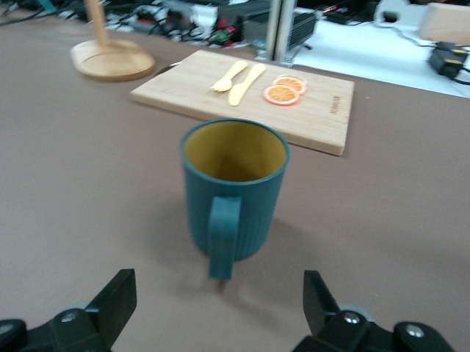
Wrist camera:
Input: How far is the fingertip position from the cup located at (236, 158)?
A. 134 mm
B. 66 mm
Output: A. 134 mm
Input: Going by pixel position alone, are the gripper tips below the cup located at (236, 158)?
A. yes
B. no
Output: A. yes
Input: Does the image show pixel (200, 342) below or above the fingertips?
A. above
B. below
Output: B. below
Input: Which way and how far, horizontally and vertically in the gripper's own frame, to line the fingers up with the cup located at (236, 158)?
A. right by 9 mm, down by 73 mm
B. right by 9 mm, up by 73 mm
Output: B. right by 9 mm, up by 73 mm
